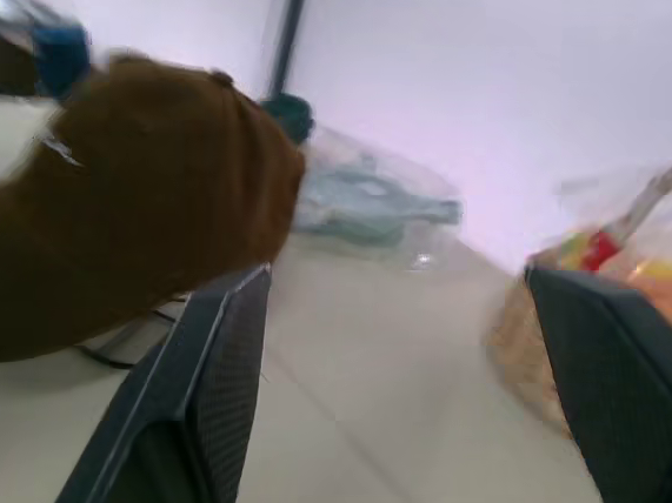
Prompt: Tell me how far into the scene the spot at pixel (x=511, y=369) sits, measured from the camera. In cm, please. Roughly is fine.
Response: It's 39 cm away.

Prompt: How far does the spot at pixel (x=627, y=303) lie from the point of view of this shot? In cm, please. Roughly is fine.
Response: Maybe 7 cm.

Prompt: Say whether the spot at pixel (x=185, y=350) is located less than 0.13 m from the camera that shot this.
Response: Yes.

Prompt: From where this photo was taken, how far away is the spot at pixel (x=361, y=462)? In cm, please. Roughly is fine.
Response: About 26 cm.

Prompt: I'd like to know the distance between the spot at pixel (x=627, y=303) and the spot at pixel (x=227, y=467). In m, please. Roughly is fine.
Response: Looks like 0.07 m.

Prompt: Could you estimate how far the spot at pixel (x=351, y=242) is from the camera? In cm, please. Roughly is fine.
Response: It's about 49 cm away.

